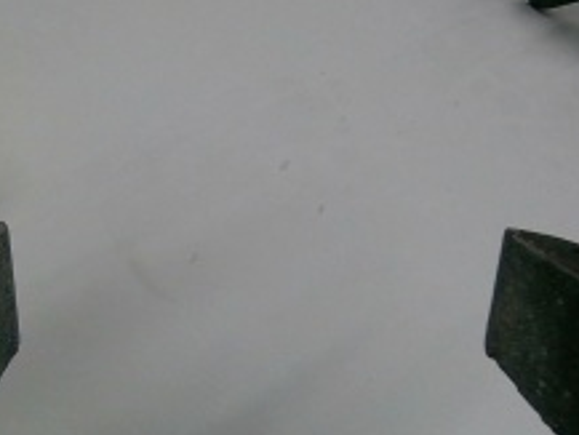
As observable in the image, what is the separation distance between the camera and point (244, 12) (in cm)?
26.5

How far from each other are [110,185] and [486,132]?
157 millimetres

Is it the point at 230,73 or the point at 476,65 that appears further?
the point at 476,65

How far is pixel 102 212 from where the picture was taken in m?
0.191

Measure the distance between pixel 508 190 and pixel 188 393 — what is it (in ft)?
0.490

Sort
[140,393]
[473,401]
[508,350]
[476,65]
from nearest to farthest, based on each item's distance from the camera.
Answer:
[508,350]
[140,393]
[473,401]
[476,65]

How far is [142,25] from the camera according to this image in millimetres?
246

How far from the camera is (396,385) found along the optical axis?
185mm

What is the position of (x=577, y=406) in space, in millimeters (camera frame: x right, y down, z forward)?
(38, 25, 84)

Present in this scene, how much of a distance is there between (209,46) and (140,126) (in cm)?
5.5

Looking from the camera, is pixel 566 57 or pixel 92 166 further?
pixel 566 57

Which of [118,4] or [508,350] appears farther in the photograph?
[118,4]

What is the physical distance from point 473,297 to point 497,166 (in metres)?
0.064

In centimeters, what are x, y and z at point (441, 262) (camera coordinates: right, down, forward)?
(5.2, 1.6, 21.4)

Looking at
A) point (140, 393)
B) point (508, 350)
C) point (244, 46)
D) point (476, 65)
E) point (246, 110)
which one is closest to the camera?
point (508, 350)

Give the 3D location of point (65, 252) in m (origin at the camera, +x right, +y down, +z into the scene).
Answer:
(-0.073, 0.011, 0.180)

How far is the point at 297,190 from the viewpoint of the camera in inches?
8.52

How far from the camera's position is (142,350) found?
169 mm

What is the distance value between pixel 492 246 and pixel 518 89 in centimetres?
9.1

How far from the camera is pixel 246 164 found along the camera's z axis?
0.217 metres

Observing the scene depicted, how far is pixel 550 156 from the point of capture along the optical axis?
0.258m

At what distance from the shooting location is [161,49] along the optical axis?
9.45 inches

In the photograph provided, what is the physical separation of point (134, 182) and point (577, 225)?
168mm
